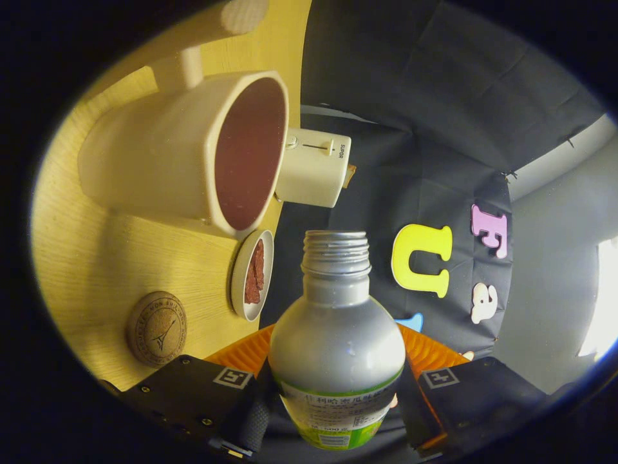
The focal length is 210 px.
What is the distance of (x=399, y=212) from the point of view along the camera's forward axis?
0.762 meters

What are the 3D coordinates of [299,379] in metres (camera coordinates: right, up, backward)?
(-0.007, -0.072, -0.069)

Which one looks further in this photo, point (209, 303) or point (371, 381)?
point (209, 303)

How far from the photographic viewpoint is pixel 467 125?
24.75 inches

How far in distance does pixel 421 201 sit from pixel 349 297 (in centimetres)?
85.3

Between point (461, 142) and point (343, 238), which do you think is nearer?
point (343, 238)

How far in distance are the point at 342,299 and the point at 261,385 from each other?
6.0 centimetres

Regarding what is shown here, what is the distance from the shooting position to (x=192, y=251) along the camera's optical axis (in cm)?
20.8

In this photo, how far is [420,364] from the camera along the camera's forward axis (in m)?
0.070

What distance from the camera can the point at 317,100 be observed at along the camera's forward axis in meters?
0.748

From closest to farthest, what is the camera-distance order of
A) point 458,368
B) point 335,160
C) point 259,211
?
point 458,368, point 259,211, point 335,160

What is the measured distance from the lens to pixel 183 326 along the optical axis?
0.569ft

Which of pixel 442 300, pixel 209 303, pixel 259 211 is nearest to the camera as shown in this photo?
pixel 259 211

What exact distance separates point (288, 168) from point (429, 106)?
733 mm

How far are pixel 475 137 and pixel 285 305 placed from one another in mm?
1183

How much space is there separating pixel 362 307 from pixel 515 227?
1.506 metres

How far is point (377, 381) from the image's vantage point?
6.4 centimetres

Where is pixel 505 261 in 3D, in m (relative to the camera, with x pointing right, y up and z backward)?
(1.092, -0.182, -0.790)

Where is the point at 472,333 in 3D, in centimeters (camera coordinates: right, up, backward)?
(79.9, -58.1, -69.0)

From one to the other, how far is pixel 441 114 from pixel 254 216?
3.181 ft

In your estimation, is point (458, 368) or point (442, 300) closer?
point (458, 368)

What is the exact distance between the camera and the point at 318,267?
0.085m

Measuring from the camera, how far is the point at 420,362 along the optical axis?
0.072 metres
